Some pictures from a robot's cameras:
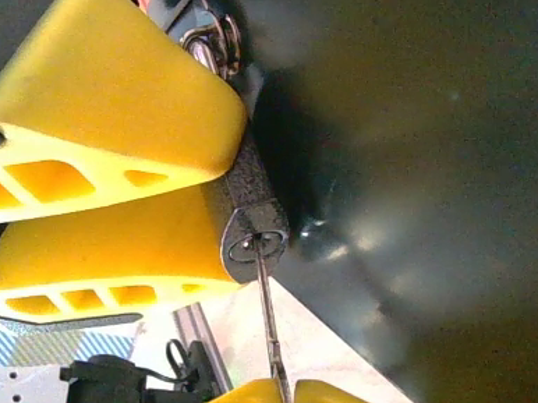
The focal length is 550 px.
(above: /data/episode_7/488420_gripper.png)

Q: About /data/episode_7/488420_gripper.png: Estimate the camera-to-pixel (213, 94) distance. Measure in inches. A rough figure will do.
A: Estimated at 4 inches.
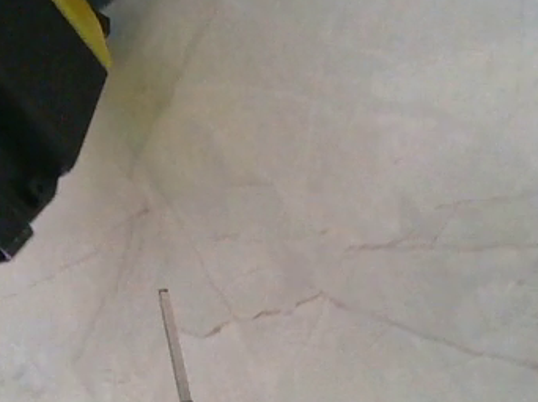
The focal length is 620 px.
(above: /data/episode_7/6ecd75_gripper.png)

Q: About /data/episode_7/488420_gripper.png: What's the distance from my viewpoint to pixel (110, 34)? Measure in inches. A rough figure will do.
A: Close to 3 inches.
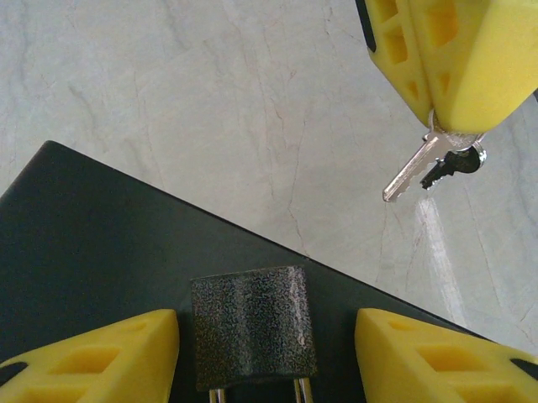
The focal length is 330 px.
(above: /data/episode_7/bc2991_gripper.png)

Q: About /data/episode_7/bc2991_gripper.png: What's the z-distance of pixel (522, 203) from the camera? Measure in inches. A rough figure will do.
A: I'd estimate 11 inches.
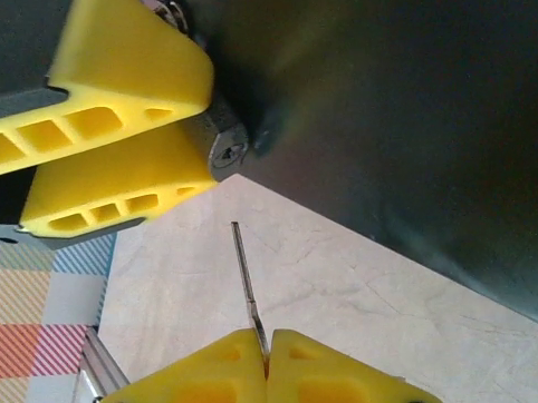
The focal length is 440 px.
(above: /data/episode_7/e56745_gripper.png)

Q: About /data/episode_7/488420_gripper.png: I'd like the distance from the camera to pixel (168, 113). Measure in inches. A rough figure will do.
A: Estimated at 3 inches.
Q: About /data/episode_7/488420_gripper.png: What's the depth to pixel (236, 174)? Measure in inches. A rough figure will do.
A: About 4 inches.
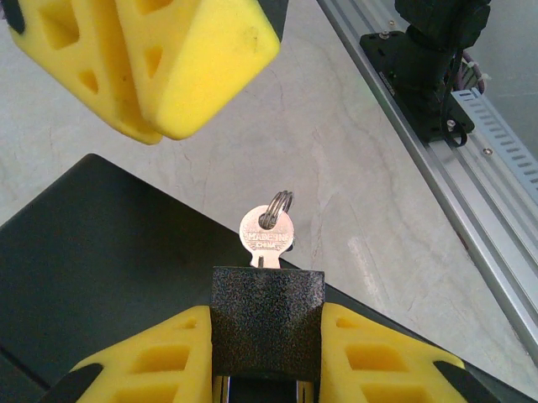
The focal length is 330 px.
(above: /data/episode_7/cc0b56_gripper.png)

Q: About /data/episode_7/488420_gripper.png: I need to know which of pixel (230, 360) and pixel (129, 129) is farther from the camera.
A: Probably pixel (230, 360).
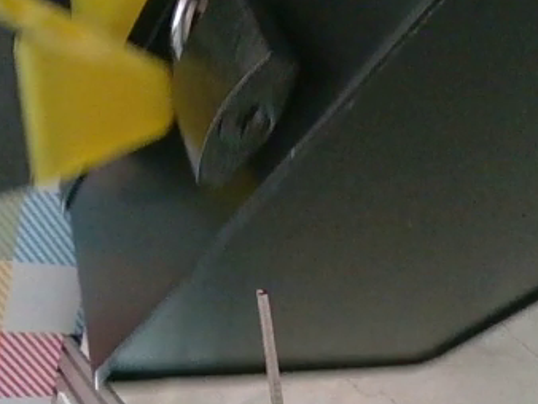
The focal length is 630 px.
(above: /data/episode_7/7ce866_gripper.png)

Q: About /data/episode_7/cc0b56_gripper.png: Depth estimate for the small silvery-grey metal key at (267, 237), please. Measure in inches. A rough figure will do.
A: Close to 4 inches.
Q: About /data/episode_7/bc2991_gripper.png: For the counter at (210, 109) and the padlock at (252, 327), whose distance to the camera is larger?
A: The counter lies farther out.
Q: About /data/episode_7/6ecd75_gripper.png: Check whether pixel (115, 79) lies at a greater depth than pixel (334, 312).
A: yep
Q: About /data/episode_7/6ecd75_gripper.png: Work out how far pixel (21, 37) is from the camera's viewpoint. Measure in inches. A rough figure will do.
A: Approximately 6 inches.
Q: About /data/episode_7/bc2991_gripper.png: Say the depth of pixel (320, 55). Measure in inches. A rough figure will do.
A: The camera is 13 inches from pixel (320, 55).
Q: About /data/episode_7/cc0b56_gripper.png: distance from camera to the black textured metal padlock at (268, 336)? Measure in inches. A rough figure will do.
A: Somewhere near 3 inches.
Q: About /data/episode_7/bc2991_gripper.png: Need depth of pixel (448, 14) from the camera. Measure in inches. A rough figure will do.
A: Maybe 3 inches.
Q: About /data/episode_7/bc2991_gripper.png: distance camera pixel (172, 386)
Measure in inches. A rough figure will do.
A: Around 4 inches.
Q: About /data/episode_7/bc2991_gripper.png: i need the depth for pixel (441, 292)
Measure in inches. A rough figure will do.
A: 10 inches from the camera.
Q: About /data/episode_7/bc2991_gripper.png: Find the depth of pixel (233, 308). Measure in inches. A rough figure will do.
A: 3 inches from the camera.
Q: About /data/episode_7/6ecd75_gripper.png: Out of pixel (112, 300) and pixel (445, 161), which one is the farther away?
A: It would be pixel (112, 300).
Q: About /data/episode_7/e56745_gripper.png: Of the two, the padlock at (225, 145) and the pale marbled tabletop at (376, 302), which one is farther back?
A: The pale marbled tabletop is the farther one.
